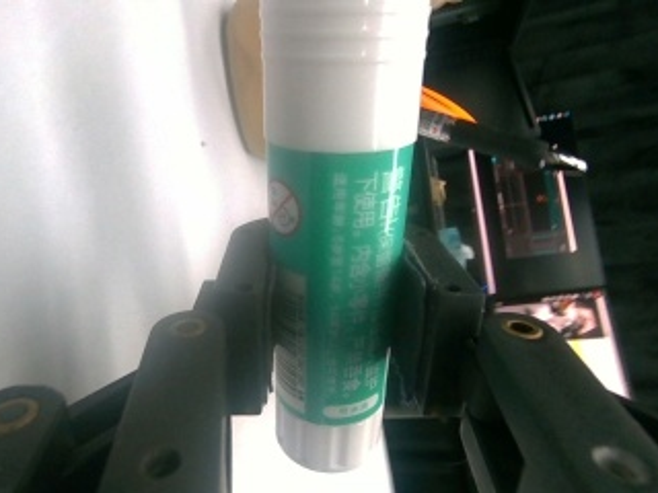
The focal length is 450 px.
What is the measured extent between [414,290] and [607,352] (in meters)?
1.859

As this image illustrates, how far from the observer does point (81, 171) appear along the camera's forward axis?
0.360 ft

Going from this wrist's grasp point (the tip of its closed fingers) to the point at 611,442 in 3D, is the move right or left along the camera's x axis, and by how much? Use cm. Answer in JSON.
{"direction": "right", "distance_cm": 3.1}

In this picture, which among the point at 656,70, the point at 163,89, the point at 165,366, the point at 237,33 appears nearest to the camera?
the point at 165,366

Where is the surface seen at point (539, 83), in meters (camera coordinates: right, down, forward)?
(0.941, -0.734, 2.079)

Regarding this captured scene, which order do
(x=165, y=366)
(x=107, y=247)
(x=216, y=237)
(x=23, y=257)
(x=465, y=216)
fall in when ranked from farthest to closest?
(x=465, y=216) > (x=216, y=237) > (x=107, y=247) > (x=23, y=257) > (x=165, y=366)

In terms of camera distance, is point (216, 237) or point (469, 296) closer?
point (469, 296)

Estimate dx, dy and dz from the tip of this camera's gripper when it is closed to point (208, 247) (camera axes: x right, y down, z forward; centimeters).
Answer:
(-4.5, -0.8, 5.4)

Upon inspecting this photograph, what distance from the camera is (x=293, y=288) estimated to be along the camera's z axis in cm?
8.7

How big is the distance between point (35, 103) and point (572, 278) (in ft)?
5.832

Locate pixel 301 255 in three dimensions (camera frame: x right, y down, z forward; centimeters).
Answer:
(-0.5, 0.2, 8.4)

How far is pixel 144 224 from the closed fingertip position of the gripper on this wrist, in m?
0.061

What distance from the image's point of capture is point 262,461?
186mm

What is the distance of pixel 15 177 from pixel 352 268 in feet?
0.246

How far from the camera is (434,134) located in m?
0.220

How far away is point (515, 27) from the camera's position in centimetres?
183.4

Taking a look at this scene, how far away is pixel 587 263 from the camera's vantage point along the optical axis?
161.2cm

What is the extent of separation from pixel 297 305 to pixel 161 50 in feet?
0.384

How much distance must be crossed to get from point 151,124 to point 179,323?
94 millimetres

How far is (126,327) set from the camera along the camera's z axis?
0.118 metres

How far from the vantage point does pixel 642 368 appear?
6.688 feet

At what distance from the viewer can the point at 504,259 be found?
1631mm

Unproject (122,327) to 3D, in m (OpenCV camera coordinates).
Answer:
(-0.056, 0.022, 0.117)

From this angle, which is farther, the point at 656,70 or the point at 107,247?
the point at 656,70

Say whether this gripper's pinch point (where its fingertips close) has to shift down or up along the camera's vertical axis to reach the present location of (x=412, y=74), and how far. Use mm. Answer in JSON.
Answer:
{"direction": "up", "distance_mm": 37}

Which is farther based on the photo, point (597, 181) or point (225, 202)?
point (597, 181)

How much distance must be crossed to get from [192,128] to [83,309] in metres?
0.088
